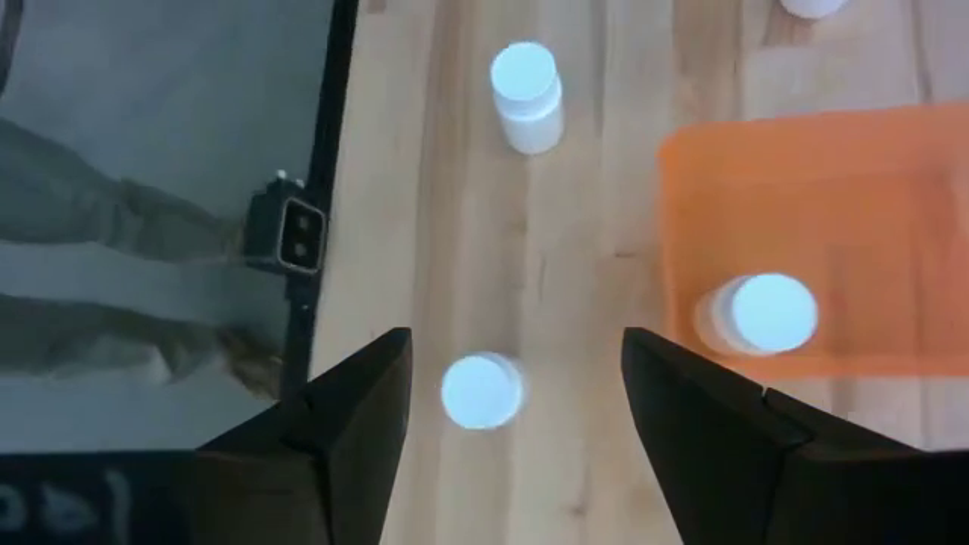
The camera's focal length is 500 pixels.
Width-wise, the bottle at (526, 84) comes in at 3.8 centimeters.
